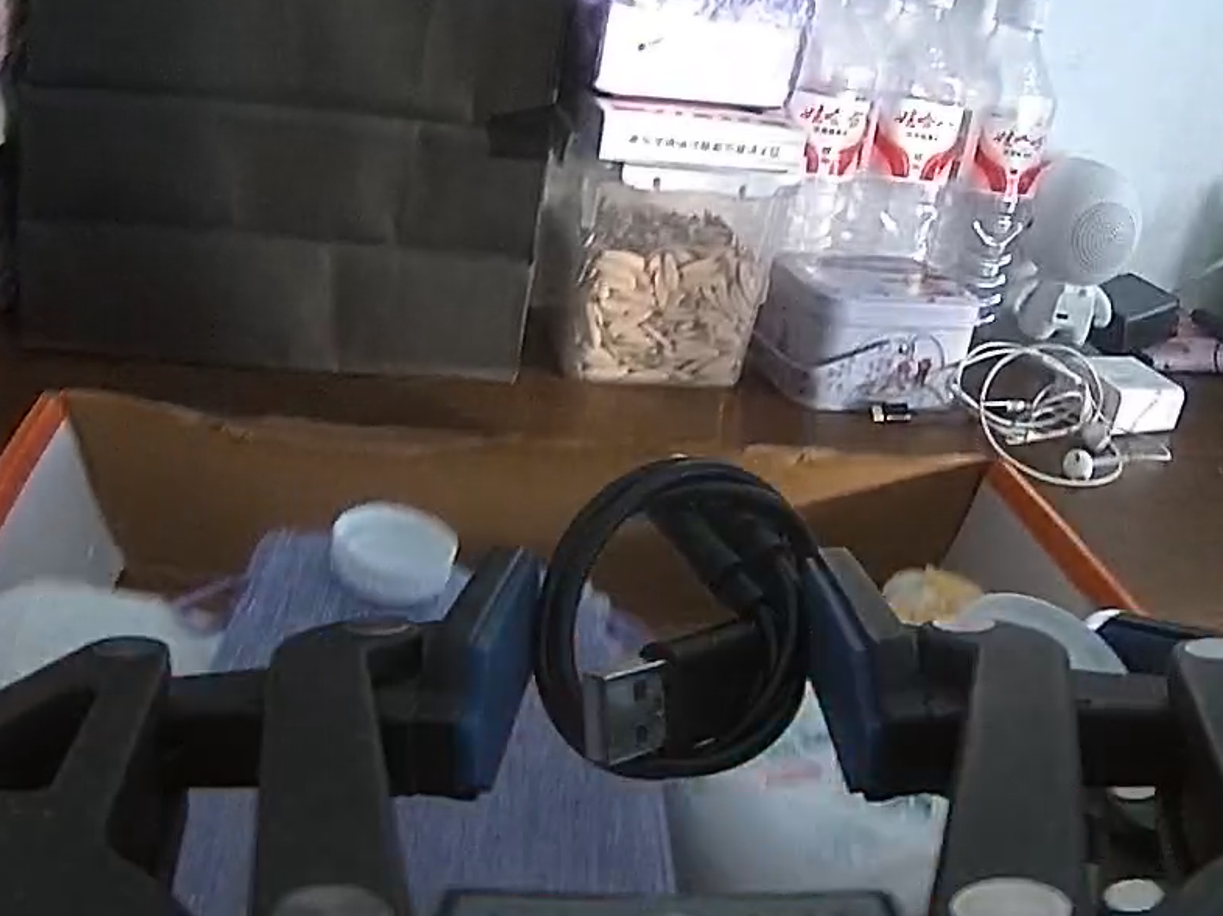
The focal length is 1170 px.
<question>The purple knitted cloth and the white plastic container at (x=850, y=328): which of them is farther from the lens?</question>
<answer>The white plastic container is the more distant one.</answer>
<question>Can you estimate how wide the white plastic container at (x=850, y=328) actually is?</question>
<answer>That'd be about 0.117m.</answer>
